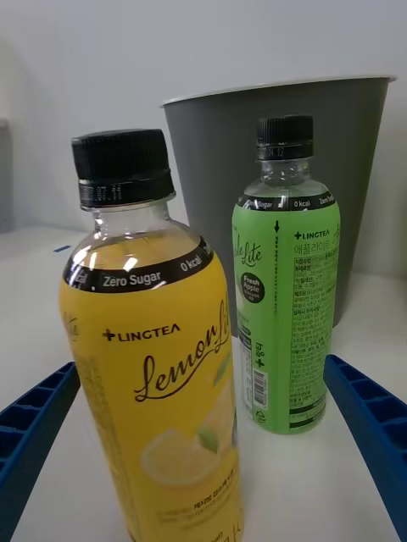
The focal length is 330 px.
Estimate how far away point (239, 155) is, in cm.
25.5
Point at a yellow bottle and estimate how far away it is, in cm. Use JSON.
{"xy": [146, 318], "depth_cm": 10.0}
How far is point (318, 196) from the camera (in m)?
0.174
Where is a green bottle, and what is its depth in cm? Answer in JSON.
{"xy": [286, 235], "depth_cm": 17.3}
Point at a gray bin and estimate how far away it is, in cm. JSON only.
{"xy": [214, 147], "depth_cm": 26.2}
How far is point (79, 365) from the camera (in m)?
0.117
